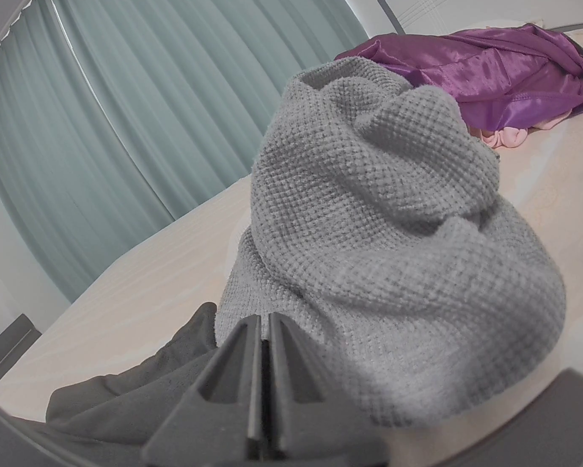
How far away does the surface at (71, 275) sit from the point where this was shot? Answer in a sentence. Answer: I'd say 1487 millimetres.
In this picture, how far from the camera is the surface at (276, 54)? Answer in a sentence. Answer: It's about 1043 millimetres away.
Report the point-to-point distance between the surface at (285, 19) and the surface at (71, 275). Answer in a sentence. Answer: It comes to 2795 millimetres.
Give the depth of the surface at (208, 185) relative to the camera. Tell me briefly. Answer: Somewhere near 1292 millimetres.
Tell me the distance from the viewpoint to the surface at (206, 183). Tell me briefly. Answer: Depth: 1286 millimetres.
What's the distance from my viewpoint to the surface at (177, 258)? Tell me briefly. Answer: 396 millimetres, roughly.
Given 2000 millimetres, is the surface at (285, 19) nearer the camera than that? Answer: Yep.
the depth at the surface at (212, 137)? Tell me briefly. Answer: About 1184 millimetres.
